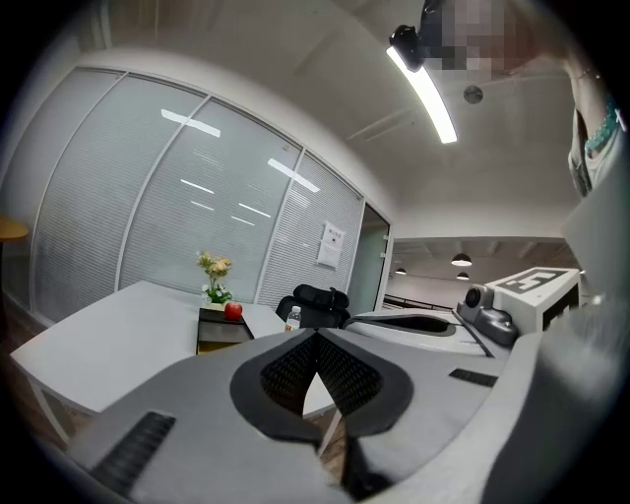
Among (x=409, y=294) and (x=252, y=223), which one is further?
(x=409, y=294)

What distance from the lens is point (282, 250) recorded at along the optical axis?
1354 millimetres

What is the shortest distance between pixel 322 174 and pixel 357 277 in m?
1.90

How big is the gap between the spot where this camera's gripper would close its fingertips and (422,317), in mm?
98

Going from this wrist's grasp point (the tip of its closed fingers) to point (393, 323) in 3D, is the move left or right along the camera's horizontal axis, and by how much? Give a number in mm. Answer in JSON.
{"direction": "right", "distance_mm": 63}

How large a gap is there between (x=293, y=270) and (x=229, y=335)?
975 millimetres

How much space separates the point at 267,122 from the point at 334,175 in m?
0.98

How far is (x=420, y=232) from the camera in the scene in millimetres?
2267

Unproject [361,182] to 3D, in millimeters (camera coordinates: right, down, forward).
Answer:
(669, -1035, 2038)

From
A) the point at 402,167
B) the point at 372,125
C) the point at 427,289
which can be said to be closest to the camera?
the point at 372,125

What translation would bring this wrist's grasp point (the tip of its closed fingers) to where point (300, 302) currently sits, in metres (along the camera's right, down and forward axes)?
(-0.136, 0.355, 1.050)

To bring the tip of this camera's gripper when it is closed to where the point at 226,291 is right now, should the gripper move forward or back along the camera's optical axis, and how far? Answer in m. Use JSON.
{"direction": "forward", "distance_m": 0.646}

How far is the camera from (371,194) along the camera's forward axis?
7.140ft

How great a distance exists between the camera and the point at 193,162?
0.86 m

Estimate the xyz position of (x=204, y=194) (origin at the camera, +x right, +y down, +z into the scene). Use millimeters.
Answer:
(-865, -446, 944)

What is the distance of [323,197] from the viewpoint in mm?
1646

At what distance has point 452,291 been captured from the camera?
12.051ft

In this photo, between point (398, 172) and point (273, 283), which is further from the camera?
point (398, 172)

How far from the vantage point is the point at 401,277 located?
4.95m

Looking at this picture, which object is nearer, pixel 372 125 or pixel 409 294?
pixel 372 125

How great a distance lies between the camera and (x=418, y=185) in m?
2.54

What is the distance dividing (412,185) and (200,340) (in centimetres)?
369.1

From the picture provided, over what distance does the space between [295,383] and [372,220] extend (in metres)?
2.79

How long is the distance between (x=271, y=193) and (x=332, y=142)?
1.20 m

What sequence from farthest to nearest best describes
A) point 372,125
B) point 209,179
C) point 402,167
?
point 402,167 > point 372,125 > point 209,179

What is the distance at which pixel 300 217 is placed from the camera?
146.9 cm

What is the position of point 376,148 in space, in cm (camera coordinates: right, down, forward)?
(106.4, -185.3, 222.2)
